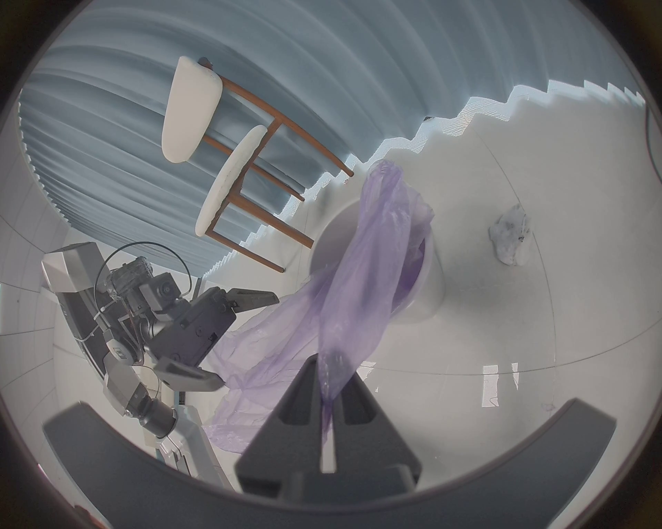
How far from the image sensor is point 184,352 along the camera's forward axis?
0.130 meters

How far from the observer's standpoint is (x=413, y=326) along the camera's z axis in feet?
1.291

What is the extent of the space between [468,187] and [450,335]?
0.383 metres

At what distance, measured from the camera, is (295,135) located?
590 millimetres

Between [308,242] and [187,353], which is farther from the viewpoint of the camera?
[308,242]

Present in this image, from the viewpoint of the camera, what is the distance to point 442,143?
473mm

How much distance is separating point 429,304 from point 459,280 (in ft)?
0.387

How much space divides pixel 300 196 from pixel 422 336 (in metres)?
0.890

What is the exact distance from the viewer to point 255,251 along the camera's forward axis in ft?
4.020

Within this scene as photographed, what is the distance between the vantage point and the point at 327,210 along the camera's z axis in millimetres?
793

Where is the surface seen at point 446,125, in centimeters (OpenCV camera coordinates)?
(41.7, -50.7, 47.5)

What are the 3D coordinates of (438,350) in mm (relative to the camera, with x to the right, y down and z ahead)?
(234, 187, 335)

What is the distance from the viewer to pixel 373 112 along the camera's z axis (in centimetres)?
51.2

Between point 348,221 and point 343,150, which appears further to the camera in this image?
point 343,150

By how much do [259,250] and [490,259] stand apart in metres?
1.212

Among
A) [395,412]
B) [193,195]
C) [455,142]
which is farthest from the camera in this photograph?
[193,195]

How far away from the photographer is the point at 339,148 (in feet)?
2.335

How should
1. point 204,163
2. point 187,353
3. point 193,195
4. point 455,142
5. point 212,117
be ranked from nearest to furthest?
1. point 187,353
2. point 455,142
3. point 212,117
4. point 204,163
5. point 193,195

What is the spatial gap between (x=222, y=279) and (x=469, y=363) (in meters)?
2.019

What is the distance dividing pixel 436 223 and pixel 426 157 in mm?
270

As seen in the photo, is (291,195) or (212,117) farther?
(291,195)

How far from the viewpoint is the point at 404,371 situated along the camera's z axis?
36.7cm

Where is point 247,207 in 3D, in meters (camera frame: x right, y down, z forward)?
(-0.206, -0.142, 0.400)
